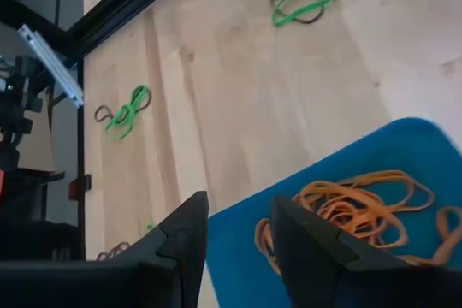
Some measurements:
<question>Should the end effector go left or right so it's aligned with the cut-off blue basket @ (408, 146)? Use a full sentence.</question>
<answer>In the photo, the cut-off blue basket @ (408, 146) is found to the right of the gripper.</answer>
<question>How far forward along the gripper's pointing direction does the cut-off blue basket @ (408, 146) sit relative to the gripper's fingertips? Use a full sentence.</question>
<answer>The approach depth from the fingertips to the cut-off blue basket @ (408, 146) is about 0.090 m.</answer>
